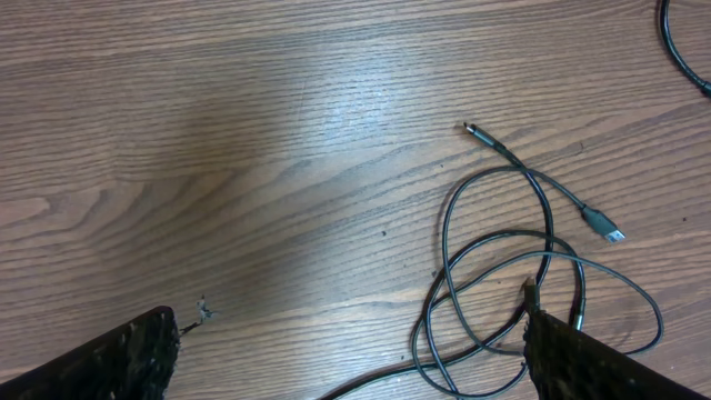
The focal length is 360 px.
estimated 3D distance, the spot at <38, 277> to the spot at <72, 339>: 0.054 metres
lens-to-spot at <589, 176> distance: 0.315 metres
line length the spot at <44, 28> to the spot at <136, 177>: 0.110 metres
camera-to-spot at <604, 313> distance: 0.342 metres
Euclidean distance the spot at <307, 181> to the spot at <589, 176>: 0.245 metres
